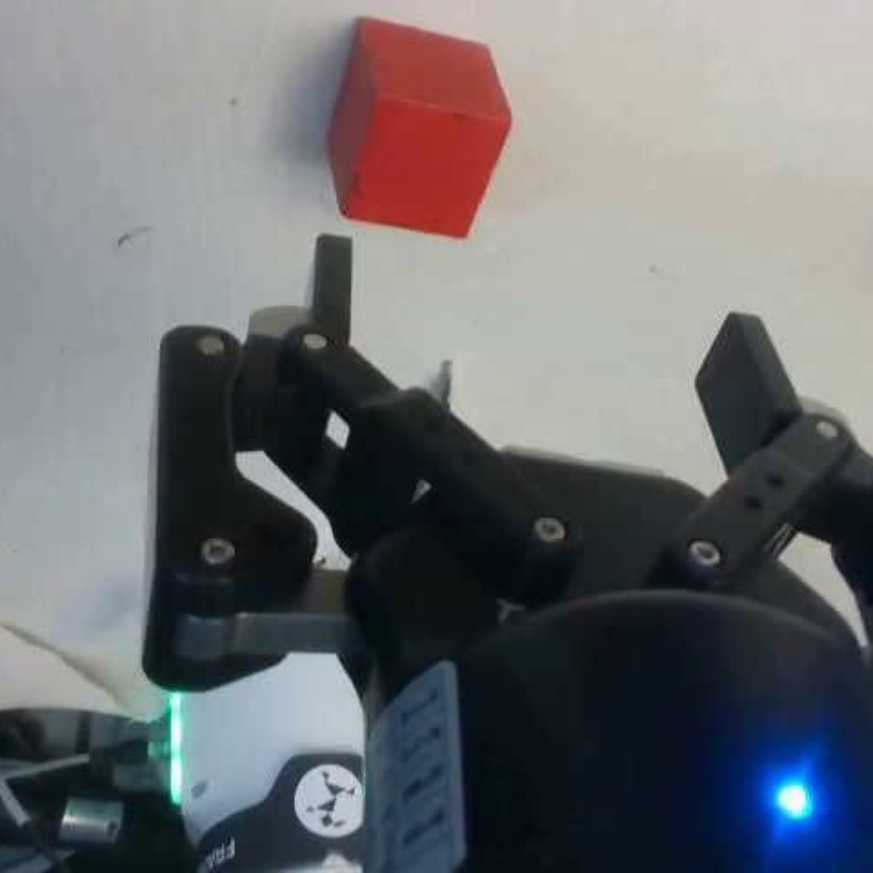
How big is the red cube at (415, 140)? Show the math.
True size ≈ 6.8 cm
Opposite edges: (394, 226), (442, 35)
Size in the image = √((442 - 394)² + (226 - 35)²) = 197 px
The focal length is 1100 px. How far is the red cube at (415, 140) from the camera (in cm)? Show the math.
Distance = focal length · true size / size in the image = 1100 · 6.8 / 197 = 38.0 cm
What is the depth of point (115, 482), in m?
0.553
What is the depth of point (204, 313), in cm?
47.9
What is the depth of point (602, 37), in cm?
40.6
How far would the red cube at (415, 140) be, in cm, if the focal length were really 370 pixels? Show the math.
Distance = focal length · true size / size in the image = 370 · 6.8 / 197 = 12.8 cm
